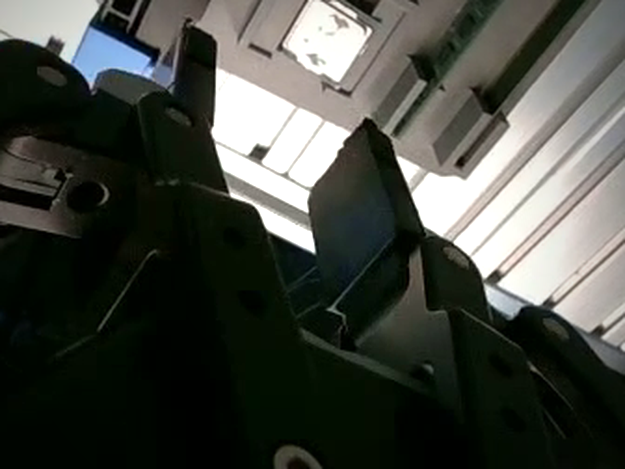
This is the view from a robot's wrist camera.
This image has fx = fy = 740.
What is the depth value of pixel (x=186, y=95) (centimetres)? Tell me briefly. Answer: About 12.8 centimeters from the camera.
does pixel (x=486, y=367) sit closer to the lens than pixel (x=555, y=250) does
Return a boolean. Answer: true
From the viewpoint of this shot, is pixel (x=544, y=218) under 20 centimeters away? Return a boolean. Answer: false
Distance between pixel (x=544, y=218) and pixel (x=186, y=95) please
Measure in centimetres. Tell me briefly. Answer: roughly 33.4 centimeters
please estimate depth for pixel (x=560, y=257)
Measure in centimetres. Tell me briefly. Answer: Approximately 44.4 centimeters.
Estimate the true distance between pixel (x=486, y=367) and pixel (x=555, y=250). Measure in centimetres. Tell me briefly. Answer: Straight line: 36.3 centimeters.
